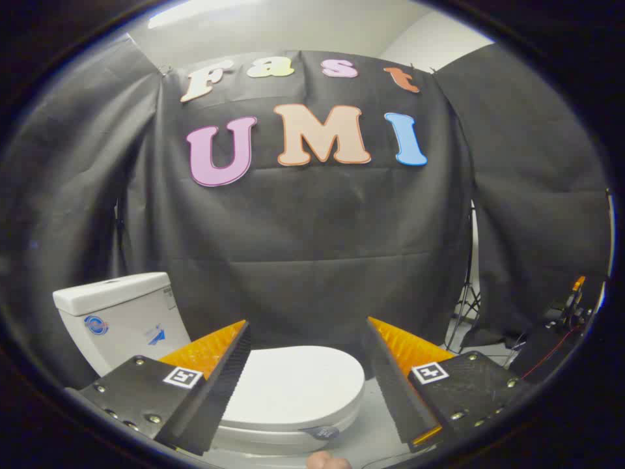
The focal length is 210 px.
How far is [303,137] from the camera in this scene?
0.791 m

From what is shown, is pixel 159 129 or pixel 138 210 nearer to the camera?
pixel 138 210

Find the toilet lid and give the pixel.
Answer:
(293,384)

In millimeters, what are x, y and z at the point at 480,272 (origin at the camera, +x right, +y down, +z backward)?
(815, 199, -784)

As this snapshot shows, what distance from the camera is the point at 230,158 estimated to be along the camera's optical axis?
31.48 inches

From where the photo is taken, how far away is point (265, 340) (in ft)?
2.559

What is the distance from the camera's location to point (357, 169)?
802mm

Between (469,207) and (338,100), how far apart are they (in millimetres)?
829

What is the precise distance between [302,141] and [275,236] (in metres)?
0.452

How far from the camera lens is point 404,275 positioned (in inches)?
30.98

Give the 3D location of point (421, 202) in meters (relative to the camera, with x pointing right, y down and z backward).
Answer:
(0.448, -0.156, -0.790)

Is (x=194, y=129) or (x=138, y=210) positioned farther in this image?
(x=194, y=129)

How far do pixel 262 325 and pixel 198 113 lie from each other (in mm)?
1180

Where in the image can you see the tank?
(116,312)

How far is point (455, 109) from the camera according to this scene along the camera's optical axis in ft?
2.506

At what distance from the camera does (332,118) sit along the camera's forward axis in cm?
78.7

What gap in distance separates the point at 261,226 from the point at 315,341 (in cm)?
58.3

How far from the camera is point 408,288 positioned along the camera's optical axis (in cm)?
78.8
